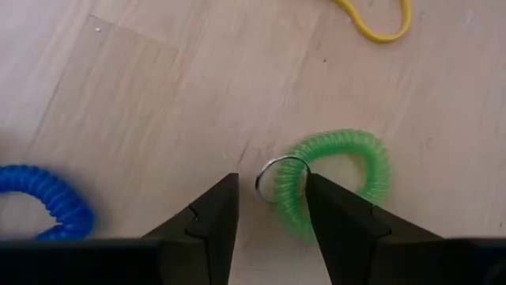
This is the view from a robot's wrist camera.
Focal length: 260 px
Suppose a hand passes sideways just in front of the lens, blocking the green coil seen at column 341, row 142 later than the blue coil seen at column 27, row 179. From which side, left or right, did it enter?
left
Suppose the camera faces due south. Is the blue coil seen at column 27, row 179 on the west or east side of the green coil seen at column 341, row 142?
east
